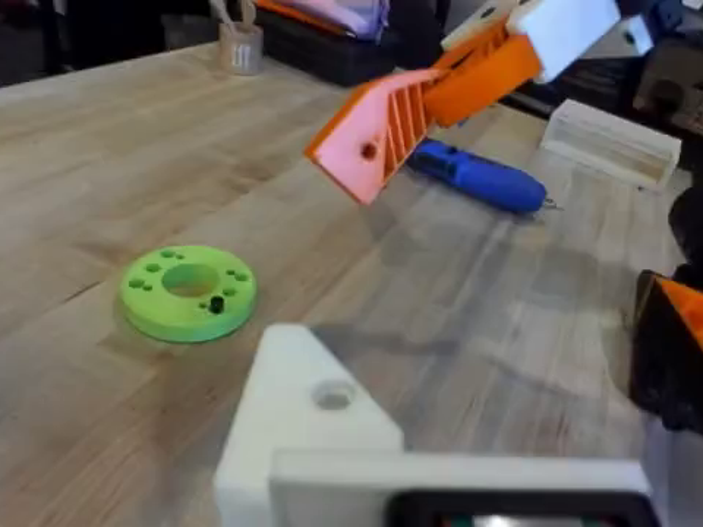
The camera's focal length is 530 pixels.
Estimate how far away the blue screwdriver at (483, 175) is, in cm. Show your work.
Real size ≈ 4.4 cm
Endpoints: (476, 197), (489, 160)
Apparent size = √((489 − 476)² + (197 − 160)²) = 39 px
Distance = focal length × real size / apparent size = 530 × 4.4 / 39 = 59.8 cm
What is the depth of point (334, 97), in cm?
77.7
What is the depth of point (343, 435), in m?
0.10
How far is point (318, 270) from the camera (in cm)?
45.1
